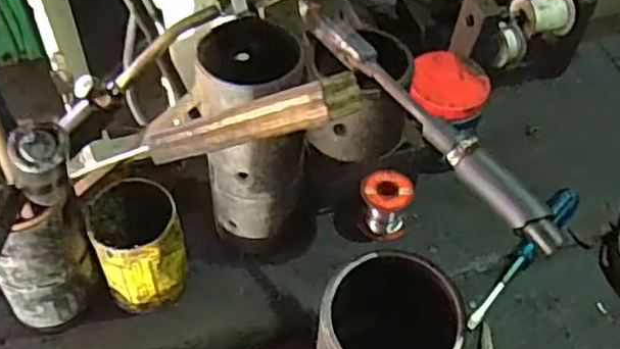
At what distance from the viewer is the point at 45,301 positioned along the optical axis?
567 millimetres

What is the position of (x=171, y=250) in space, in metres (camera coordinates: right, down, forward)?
(-0.121, 0.066, 0.585)

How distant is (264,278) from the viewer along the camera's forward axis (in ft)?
2.11

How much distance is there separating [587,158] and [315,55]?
1.259 ft

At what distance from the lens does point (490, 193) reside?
44.2 cm

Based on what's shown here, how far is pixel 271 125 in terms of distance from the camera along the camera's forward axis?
32.5 cm

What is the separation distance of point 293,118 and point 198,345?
14.39 inches

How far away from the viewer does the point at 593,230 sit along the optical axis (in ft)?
2.22

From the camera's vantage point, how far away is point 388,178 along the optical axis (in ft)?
2.15

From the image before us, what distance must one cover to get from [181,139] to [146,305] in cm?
28.7

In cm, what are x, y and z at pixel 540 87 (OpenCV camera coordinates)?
(28.2, -10.7, 78.4)

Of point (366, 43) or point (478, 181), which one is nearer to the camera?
point (478, 181)

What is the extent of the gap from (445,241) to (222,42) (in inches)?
11.92

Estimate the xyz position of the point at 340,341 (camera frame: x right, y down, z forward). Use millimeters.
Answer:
(23, 121, 482)

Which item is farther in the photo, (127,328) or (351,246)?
(351,246)

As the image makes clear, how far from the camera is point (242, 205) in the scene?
61.0 centimetres

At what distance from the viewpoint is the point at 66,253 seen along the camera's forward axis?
1.769ft

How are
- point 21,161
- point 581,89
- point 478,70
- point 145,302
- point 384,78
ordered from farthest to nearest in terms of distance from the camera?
point 581,89
point 478,70
point 145,302
point 384,78
point 21,161

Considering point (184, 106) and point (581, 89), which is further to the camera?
point (581, 89)

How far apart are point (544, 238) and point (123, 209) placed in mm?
374

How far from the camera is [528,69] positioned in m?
0.78

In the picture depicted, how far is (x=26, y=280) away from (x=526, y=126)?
541mm

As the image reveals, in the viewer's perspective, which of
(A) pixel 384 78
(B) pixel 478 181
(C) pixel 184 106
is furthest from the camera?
(C) pixel 184 106
